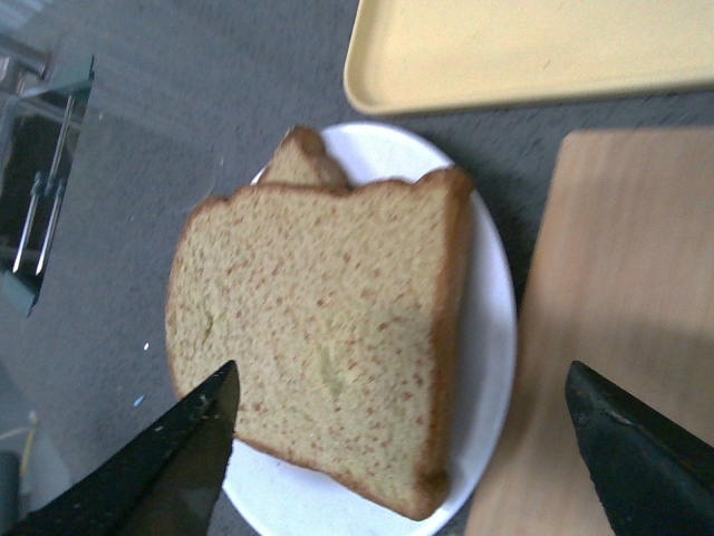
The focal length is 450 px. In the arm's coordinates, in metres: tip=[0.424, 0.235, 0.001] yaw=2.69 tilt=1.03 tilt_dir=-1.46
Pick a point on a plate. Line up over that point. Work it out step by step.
Plate: at (491, 303)
Spot straight below the gripper: (502, 383)
Gap right in the picture ≈ 0.000 m
Gap up in the picture ≈ 0.025 m
Picture right, in the arm's axes = (cos(yaw), sin(yaw)) = (cos(2.69), sin(2.69)) = (-0.900, 0.436)
Picture up, in the arm's axes = (-sin(yaw), cos(yaw)) = (-0.436, -0.900)
Move = gap right * picture right + gap up * picture up = 0.000 * (-0.900, 0.436) + 0.025 * (-0.436, -0.900) = (-0.011, -0.023) m
Target = tip + move = (0.424, 0.235) + (-0.011, -0.023) = (0.413, 0.212) m
Length of the move = sqrt((-0.011)^2 + (-0.023)^2) = 0.025 m
Lined up before moving (within 0.02 m)? 0.025 >= 0.02, so no
